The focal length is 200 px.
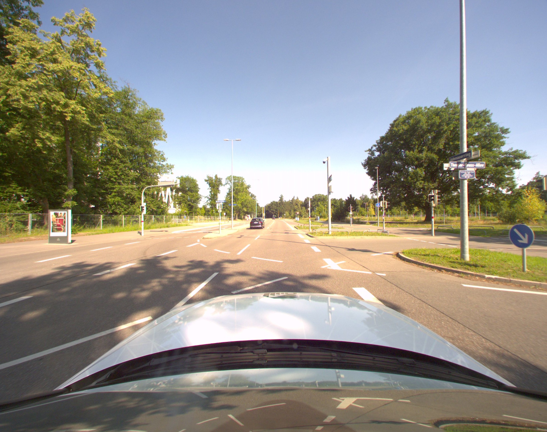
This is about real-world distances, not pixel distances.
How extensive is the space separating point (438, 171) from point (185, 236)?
37836 millimetres

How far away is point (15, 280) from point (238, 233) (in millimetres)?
15938

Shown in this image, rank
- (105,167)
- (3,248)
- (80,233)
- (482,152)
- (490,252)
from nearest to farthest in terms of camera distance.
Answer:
(490,252)
(3,248)
(80,233)
(482,152)
(105,167)

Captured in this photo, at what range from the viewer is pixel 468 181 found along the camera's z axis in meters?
27.8

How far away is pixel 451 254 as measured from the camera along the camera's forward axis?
7216 millimetres

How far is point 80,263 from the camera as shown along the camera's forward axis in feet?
25.4

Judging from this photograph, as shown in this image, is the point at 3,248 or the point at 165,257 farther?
the point at 3,248

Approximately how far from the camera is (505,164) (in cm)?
2827

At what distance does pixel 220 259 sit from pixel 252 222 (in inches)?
778

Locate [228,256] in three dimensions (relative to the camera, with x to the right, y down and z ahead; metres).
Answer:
(-1.95, 1.64, 8.11)

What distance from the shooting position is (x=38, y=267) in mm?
7101

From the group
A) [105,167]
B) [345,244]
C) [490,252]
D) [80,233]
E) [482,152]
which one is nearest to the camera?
[490,252]

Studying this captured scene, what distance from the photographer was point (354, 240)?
1262 centimetres

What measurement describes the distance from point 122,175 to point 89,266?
28950mm

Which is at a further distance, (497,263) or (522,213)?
(522,213)

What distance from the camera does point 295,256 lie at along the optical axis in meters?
7.97

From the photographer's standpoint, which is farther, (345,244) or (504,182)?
(504,182)

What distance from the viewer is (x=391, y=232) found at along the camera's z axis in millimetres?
17437

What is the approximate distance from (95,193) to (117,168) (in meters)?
5.22

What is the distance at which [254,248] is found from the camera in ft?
32.5

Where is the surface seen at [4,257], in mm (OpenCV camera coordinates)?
(-13098, 2032, 9842)

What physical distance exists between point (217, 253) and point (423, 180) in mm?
34931

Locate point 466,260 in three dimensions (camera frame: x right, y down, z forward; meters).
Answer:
(5.54, 1.33, 6.00)
